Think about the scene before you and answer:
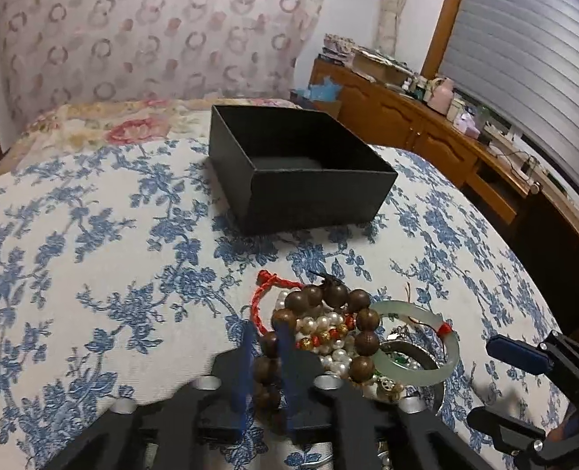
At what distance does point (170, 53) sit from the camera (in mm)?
1452

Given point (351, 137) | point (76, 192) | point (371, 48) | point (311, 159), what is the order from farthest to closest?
point (371, 48)
point (311, 159)
point (351, 137)
point (76, 192)

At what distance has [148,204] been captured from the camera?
0.20 metres

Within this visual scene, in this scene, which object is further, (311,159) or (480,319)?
(311,159)

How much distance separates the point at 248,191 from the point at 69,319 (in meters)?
0.14

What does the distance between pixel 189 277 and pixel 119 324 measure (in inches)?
2.09

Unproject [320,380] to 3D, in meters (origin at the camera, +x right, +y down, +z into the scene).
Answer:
(0.010, 0.044, 0.075)

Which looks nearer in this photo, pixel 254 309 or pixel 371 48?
pixel 254 309

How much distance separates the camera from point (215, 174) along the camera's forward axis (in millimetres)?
250

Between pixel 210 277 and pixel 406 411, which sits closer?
pixel 406 411

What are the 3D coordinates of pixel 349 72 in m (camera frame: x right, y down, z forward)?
(0.448, -1.169, 1.683)

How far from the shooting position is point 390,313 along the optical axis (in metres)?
0.18

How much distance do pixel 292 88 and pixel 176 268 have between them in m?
2.25

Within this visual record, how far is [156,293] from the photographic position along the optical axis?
148 mm

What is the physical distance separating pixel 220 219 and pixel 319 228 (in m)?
0.08

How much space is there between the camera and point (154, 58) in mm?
1417

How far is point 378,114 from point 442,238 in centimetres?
154.9

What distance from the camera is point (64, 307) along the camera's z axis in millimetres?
120

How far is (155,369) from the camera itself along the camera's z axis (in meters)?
0.12

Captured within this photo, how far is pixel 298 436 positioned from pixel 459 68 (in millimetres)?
2153

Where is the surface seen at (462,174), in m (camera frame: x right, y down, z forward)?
(0.870, -0.323, 1.161)

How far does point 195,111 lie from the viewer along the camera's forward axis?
108.5 centimetres

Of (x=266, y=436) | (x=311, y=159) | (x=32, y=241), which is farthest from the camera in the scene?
(x=311, y=159)
